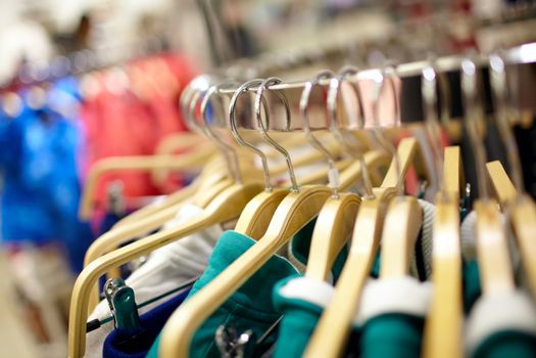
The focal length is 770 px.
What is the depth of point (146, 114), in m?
1.484
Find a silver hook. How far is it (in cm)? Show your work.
Location: (503, 118)
Endpoints: (492, 54), (520, 196)
Size in the image = √((520 - 492)² + (196 - 54)²) = 145 px
Physical size ≈ 9.7 cm
Depth = focal length × physical size / size in the image = 770 × 9.7 / 145 = 51.5 cm
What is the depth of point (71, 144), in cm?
143.7
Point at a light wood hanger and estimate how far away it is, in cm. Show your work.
Location: (486, 205)
Endpoints: (466, 59), (498, 293)
Size in the image = √((498 - 466)² + (293 - 59)²) = 236 px
Physical size ≈ 15.1 cm
Depth = focal length × physical size / size in the image = 770 × 15.1 / 236 = 49.3 cm
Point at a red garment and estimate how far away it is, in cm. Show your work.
Location: (134, 116)
Endpoints: (97, 206), (164, 54)
Size in the image = √((164 - 97)² + (206 - 54)²) = 166 px
Physical size ≈ 31.6 cm
Depth = focal length × physical size / size in the image = 770 × 31.6 / 166 = 146.6 cm
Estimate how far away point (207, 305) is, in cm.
50.2
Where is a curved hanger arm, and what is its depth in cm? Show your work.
Location: (134, 166)
Endpoints: (85, 187), (211, 150)
Size in the image = √((211 - 85)² + (187 - 150)²) = 131 px
Physical size ≈ 17.2 cm
Depth = focal length × physical size / size in the image = 770 × 17.2 / 131 = 101.1 cm
